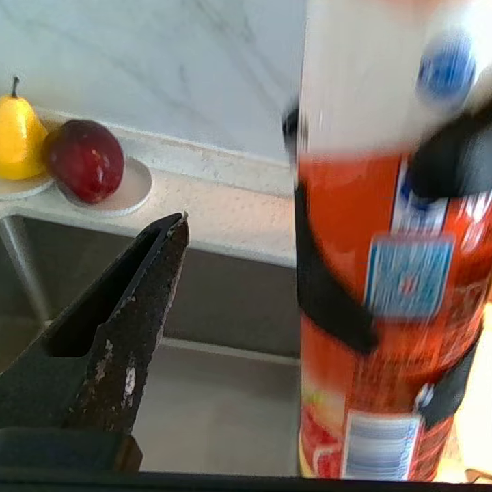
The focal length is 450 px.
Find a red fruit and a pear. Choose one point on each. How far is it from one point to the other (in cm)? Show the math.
Red fruit: at (81, 151), depth ~ 44.6 cm
Pear: at (8, 135), depth ~ 44.3 cm
Offset in the image plane ~ 7.5 cm
Depth offset = 44.6 - 44.3 = 0.3 cm
Straight-line distance = sqrt(offset in the image plane**2 + depth offset**2) = sqrt(7.5**2 + 0.3**2) = 7.5 cm
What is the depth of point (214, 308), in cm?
56.6
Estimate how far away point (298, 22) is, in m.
0.42
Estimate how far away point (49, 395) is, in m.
0.07
